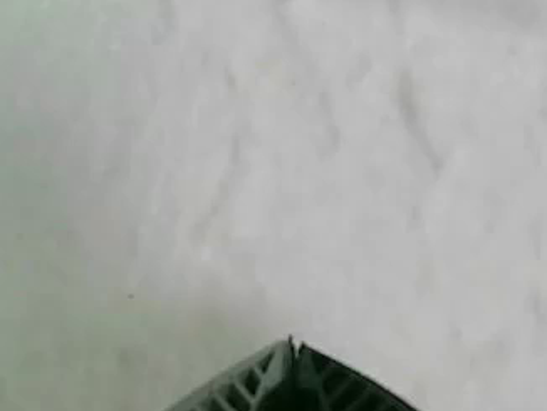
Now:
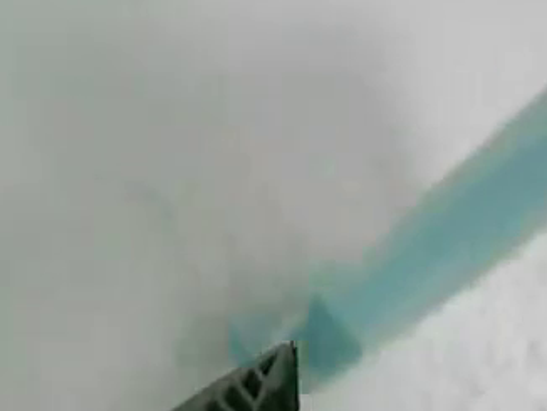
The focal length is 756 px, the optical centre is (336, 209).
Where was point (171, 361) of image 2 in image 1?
[208, 228]
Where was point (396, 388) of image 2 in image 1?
out of view
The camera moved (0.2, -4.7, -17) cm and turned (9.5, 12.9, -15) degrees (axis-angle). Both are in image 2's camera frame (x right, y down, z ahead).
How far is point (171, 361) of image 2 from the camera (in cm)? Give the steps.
Same point in image 1: (208, 228)
Lens distortion: small
Corrected for the turn = (208, 228) rotated by (-9.5, -12.9, 15) degrees = (3, 299)
Disparity in x = 3 - 171 = -168 px
Pixels from centre = 3 - 336 = -333 px
Depth = (focal length × move right - pixels from centre × move ahead) / disparity = (756 × 0.2 - (-333) × (-17)) / (-168) = (151.2 - 5661) / (-168) = -5509.8 / (-168) = 32.8 cm
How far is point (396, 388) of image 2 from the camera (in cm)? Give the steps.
Same point in image 1: out of view, so can't triangulate
Depth by eye ≈ 33.4 cm
